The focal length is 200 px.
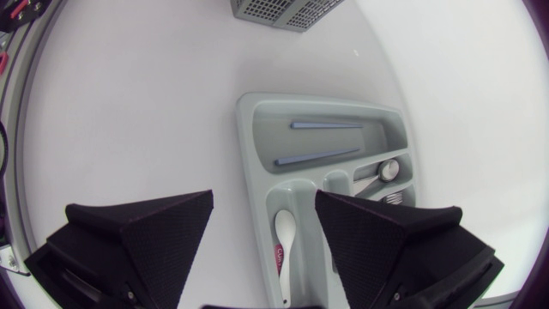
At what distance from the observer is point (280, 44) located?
10.91 inches

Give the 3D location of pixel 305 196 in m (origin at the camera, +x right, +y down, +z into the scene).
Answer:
(0.042, 0.056, 0.202)

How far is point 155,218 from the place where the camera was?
5.4cm

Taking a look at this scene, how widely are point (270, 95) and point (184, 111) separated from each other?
0.089 meters

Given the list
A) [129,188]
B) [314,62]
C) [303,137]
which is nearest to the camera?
[129,188]

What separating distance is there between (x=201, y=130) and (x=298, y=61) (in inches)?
7.56

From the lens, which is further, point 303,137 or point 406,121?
point 406,121

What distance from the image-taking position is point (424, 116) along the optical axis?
499mm

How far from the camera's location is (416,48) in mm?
467

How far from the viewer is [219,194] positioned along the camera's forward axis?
0.183m

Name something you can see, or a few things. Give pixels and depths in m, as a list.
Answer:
- white spoon (285, 233): 0.202 m

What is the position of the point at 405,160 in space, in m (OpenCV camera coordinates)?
(0.287, 0.032, 0.330)

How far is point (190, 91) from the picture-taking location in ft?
0.621

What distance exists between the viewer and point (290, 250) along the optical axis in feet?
0.657

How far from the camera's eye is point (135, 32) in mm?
164

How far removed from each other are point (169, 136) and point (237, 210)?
0.324 feet

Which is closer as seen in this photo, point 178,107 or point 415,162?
point 178,107

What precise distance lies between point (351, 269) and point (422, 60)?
28.39 inches
